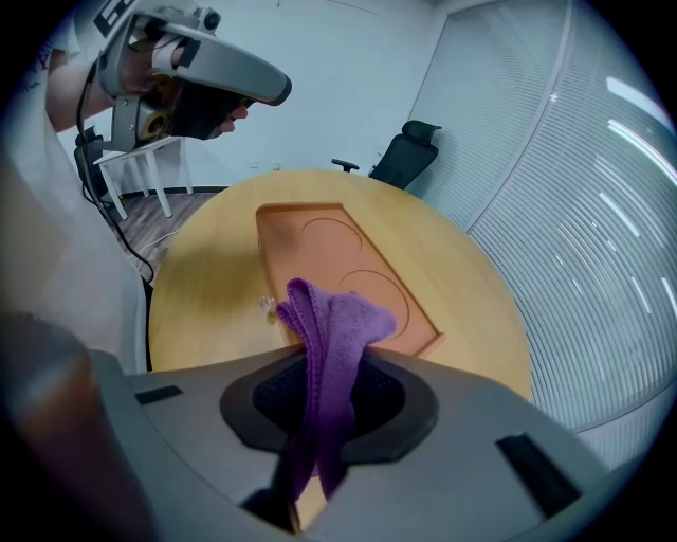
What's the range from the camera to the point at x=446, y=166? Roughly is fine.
about 85 cm
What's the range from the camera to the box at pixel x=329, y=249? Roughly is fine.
about 21 cm
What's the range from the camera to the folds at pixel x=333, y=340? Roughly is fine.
about 8 cm
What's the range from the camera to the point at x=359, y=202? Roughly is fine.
about 49 cm
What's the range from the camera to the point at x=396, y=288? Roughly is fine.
about 19 cm
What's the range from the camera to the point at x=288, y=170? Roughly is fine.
about 53 cm
